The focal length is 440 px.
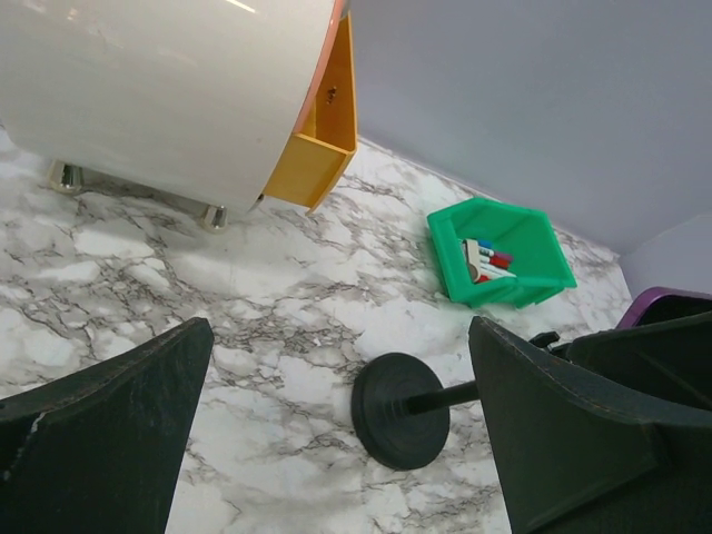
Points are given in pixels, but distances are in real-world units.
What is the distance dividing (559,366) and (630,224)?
850 mm

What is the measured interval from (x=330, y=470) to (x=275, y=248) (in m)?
0.220

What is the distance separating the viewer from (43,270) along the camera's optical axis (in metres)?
0.333

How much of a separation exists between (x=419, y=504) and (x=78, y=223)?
0.393 meters

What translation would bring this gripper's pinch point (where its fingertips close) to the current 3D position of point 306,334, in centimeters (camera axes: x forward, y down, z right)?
(27.7, 4.2, -4.5)

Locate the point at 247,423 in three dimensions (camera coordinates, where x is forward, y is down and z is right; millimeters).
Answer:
(360, 125, -93)

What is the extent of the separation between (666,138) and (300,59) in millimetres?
610

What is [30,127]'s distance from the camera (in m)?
0.273

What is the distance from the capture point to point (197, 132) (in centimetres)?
27.8

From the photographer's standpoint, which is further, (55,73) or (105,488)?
(55,73)

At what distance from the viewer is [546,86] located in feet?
1.812

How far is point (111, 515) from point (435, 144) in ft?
2.029

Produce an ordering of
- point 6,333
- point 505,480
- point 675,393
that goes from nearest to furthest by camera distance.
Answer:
point 505,480
point 675,393
point 6,333

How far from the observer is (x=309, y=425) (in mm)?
386

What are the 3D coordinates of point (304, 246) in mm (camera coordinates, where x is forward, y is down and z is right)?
(474, -28, -60)

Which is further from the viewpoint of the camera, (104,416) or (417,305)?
(417,305)

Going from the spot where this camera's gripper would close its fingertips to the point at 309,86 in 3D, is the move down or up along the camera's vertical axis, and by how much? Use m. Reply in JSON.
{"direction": "up", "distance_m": 0.133}

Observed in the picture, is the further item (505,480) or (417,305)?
(417,305)

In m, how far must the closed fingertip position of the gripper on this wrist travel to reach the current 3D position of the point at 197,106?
0.190

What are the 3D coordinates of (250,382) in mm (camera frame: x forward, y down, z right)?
(377, 95, -94)

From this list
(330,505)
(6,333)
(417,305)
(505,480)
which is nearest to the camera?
(505,480)

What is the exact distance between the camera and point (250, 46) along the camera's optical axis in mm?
248

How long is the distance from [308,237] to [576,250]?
546mm

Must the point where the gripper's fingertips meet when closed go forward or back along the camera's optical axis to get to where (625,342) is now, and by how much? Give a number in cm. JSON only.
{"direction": "forward", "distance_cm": 6.3}

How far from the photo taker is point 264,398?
1.235 ft

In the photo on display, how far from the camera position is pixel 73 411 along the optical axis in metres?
0.077

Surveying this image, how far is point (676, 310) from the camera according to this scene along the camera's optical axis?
0.776 ft
